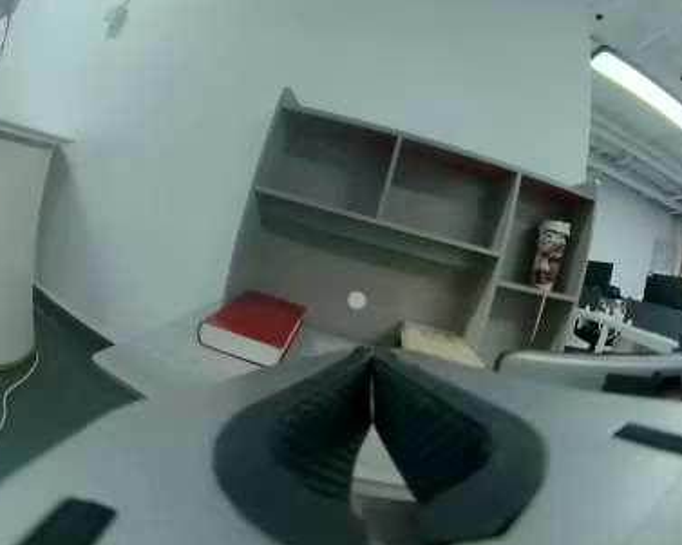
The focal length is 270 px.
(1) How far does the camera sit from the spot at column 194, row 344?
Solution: ~52.8 cm
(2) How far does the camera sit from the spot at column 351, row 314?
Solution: ~77.0 cm
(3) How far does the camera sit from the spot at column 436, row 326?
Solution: ~74.3 cm
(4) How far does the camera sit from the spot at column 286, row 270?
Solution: ~76.8 cm
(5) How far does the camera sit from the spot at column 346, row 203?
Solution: ~71.1 cm
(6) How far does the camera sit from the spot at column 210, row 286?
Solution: ~81.2 cm
